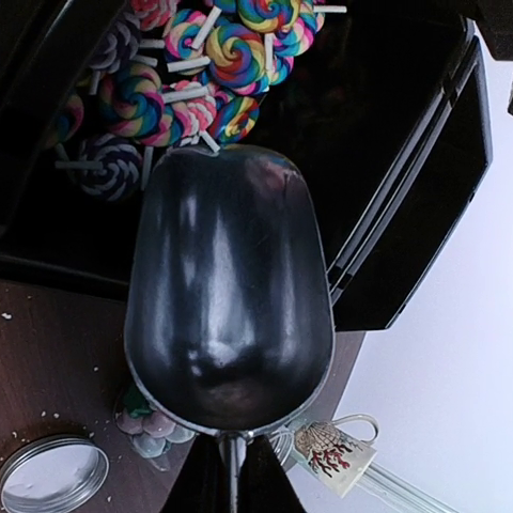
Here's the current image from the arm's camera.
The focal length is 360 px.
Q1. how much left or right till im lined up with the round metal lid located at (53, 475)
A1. 12.5 centimeters left

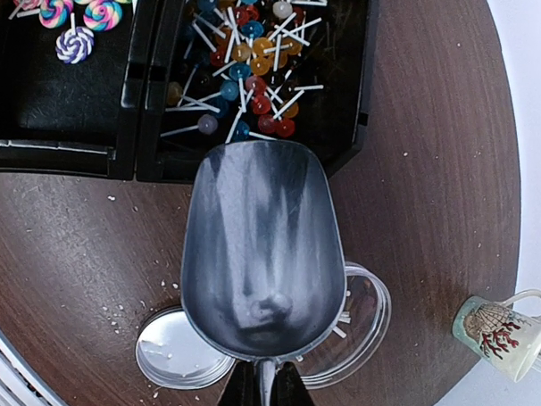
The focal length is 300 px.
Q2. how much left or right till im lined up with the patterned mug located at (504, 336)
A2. 32.9 centimeters right

